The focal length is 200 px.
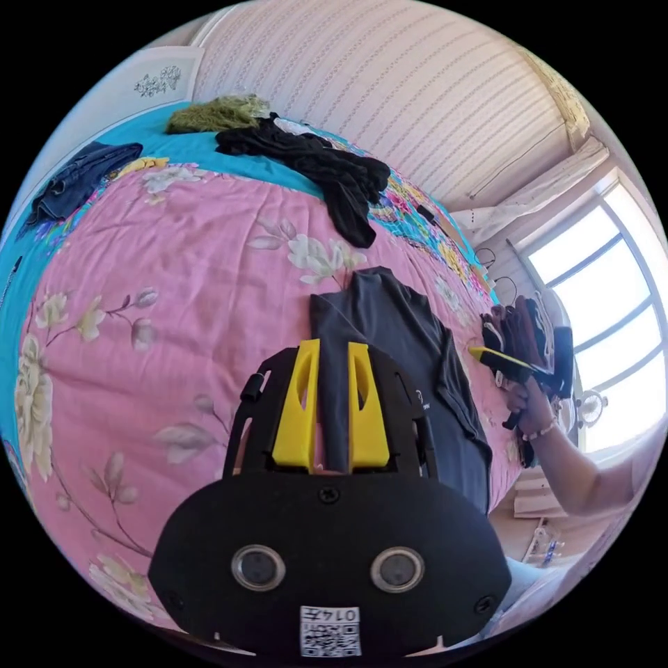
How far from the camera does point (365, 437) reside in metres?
0.067

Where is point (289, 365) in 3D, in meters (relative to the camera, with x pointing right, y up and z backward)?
(-0.024, -0.012, -0.098)

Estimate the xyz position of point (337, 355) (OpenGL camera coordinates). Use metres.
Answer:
(0.001, -0.017, -0.230)

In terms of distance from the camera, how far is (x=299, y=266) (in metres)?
0.258

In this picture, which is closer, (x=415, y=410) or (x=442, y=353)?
(x=415, y=410)

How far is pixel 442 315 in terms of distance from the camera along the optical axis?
1.404 ft

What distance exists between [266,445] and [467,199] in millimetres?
2110

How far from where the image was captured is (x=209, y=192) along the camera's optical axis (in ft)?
0.743

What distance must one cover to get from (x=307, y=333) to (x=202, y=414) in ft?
0.465

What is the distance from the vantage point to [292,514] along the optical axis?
0.130ft

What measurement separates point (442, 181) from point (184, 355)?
1.916 m

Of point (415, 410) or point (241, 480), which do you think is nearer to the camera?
point (241, 480)

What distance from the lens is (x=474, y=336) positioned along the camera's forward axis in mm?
498

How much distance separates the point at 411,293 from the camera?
14.05 inches

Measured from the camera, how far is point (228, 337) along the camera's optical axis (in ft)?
0.582

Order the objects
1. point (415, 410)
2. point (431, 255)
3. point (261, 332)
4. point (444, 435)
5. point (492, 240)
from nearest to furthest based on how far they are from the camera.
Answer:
1. point (415, 410)
2. point (261, 332)
3. point (444, 435)
4. point (431, 255)
5. point (492, 240)

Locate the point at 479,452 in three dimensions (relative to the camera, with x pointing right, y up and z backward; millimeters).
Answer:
(311, -243, -317)

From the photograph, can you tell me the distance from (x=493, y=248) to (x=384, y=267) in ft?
6.104

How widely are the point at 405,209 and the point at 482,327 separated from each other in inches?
21.01

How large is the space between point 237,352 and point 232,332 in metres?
0.022

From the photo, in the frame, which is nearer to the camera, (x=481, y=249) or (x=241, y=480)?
(x=241, y=480)

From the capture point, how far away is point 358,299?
284 millimetres

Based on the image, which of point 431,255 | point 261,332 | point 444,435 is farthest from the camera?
point 431,255
